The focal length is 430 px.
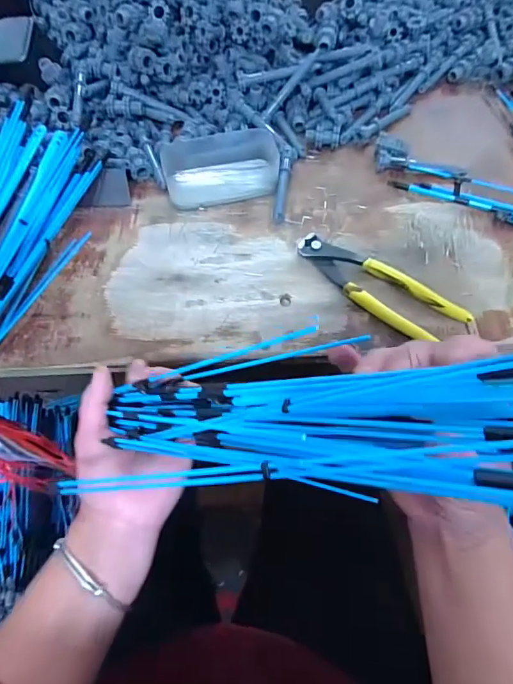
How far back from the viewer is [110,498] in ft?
0.927

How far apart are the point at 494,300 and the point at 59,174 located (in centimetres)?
42.5

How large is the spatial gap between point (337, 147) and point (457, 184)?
140 millimetres

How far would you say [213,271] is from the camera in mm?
422

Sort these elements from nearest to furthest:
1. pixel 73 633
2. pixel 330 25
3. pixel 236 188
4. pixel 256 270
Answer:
1. pixel 73 633
2. pixel 256 270
3. pixel 236 188
4. pixel 330 25

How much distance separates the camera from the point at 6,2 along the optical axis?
1.684ft

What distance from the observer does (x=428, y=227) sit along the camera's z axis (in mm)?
442

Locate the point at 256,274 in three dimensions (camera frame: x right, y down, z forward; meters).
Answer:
(0.000, -0.065, 0.419)

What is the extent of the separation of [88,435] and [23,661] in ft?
0.424

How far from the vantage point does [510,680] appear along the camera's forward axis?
0.747 feet

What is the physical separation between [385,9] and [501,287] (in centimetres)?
38.4

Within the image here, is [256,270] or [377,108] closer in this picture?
[256,270]

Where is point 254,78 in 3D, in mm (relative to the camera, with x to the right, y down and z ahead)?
(-2, -301, 495)

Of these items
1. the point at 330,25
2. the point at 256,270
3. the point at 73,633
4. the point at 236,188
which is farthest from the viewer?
the point at 330,25

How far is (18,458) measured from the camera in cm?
58.1

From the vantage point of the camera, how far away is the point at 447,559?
0.808 feet

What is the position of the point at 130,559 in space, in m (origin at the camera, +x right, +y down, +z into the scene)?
(-0.081, 0.138, 0.277)

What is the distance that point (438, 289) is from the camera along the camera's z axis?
409 mm

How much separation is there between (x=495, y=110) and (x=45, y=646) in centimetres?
67.7

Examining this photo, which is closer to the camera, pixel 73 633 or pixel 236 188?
pixel 73 633

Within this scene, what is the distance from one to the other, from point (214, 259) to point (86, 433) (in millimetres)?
211

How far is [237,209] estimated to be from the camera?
458 millimetres
